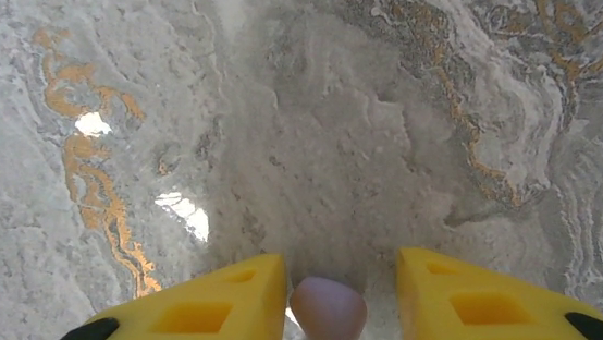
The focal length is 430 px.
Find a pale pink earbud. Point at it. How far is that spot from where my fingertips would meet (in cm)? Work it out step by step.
Where the fingertips would meet: pixel (340, 270), depth ≈ 9.3 cm
Pale pink earbud: pixel (330, 311), depth ≈ 8.4 cm
Forward = object depth - fingertip depth = 8.4 - 9.3 = -0.9 cm
Right of the fingertips ≈ -0.2 cm
Down from the fingertips ≈ 0.5 cm
Straight-line distance = √(forward² + right² + down²) = √((-0.9)² + (-0.2)² + 0.5²) = 1.0 cm
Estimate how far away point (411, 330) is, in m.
0.079
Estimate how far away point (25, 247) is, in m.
0.095
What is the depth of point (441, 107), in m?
0.089
